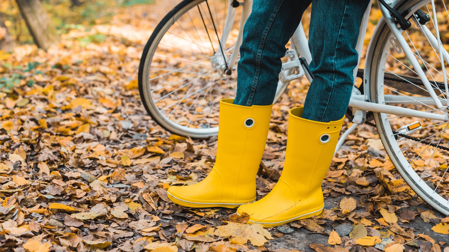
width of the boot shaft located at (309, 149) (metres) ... 0.14
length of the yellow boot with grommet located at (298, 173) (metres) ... 0.35
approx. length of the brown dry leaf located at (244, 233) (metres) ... 0.17
